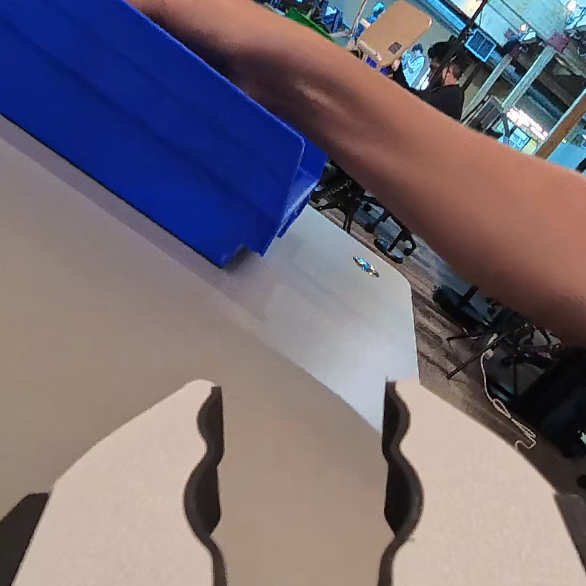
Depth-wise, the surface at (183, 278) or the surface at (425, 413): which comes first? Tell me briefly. the surface at (425, 413)
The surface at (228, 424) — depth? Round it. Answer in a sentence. Its depth is about 11 in.
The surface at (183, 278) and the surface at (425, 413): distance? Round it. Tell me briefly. ~11 in
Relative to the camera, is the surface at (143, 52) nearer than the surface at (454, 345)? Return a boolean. True
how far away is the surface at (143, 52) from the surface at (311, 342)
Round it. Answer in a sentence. It's about 8 in.
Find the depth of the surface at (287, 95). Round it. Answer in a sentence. That's 18 in.
